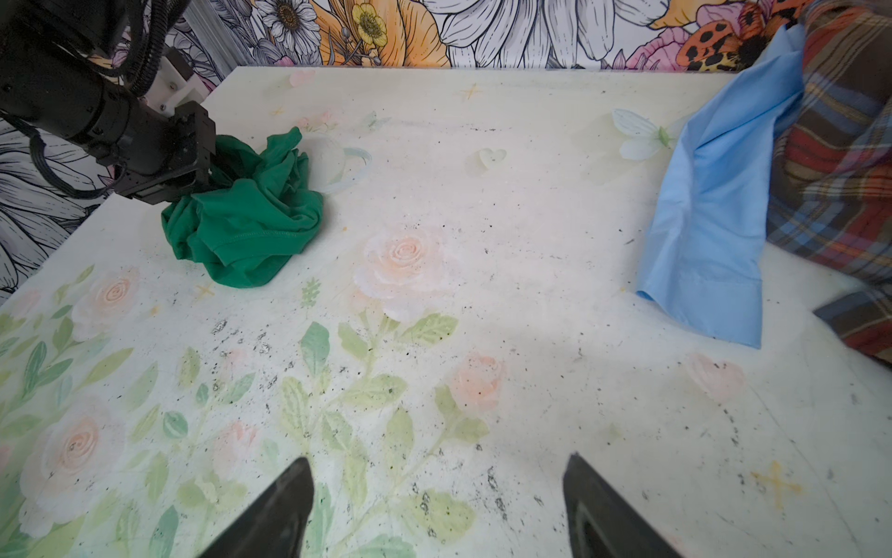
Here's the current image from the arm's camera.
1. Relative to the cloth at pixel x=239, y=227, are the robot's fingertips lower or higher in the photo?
Lower
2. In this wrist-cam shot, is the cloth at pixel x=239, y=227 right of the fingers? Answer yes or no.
No
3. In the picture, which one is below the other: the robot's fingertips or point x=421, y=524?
Point x=421, y=524
